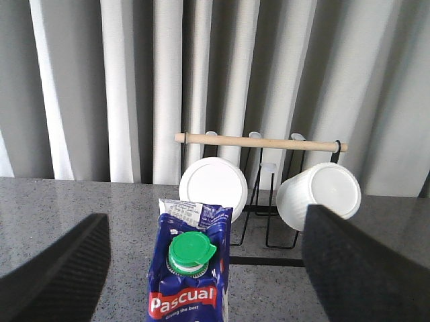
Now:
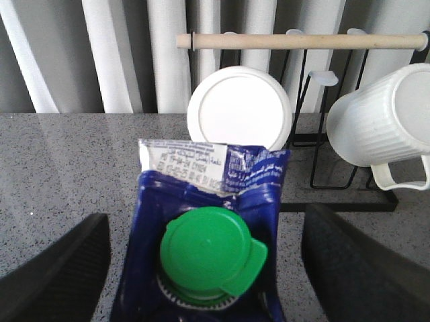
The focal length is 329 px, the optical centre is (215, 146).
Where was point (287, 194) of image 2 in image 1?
[249, 251]
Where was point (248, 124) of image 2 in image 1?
[219, 195]
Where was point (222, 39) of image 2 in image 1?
[205, 138]
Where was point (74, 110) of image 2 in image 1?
[86, 178]
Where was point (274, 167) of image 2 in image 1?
[224, 215]
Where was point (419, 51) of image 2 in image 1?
[334, 153]
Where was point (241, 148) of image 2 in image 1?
[209, 206]
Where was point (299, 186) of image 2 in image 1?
[259, 245]
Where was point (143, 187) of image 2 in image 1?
[162, 221]
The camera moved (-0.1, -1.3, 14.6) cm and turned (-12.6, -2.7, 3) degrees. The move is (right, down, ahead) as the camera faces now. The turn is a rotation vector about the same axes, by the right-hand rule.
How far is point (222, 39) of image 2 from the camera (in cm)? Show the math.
In image 1: (205, 138)
Lens distortion: small
With the camera's turn undone = (205, 138) rotated by (12.6, 2.7, -3) degrees = (218, 64)
Shift in y = 64 - 39 = 25 px
Pixels from centre = 64 - 146 = -82 px
Depth = (focal length * move down - pixels from centre * move ahead) / shift = (329 * (-1.3) - (-82) * 14.6) / 25 = (-427.7 - (-1197.2)) / 25 = 769.5 / 25 = 30.8 cm
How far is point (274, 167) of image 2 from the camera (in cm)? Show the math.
In image 1: (224, 215)
Lens distortion: small
With the camera's turn undone = (224, 215) rotated by (12.6, 2.7, -3) degrees = (241, 141)
Shift in x = 241 - 274 = -33 px
Pixels from centre = 241 - 215 = 26 px
Depth = (focal length * move right - pixels from centre * move ahead) / shift = (329 * (-0.1) - 26 * 14.6) / (-33) = (-32.9 - 379.6) / (-33) = -412.5 / (-33) = 12.5 cm
